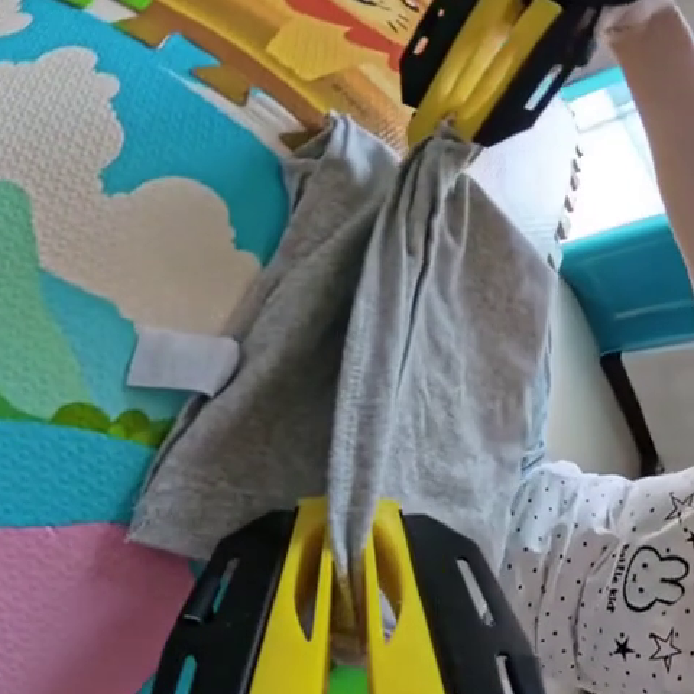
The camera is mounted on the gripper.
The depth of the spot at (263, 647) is 6.1 centimetres.
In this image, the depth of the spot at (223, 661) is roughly 5.7 centimetres.
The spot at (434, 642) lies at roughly 6.1 centimetres from the camera.
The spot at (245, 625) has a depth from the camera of 6.5 centimetres.
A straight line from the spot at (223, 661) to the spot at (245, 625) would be 0.9 centimetres long.
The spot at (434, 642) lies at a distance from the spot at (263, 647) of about 3.4 centimetres.
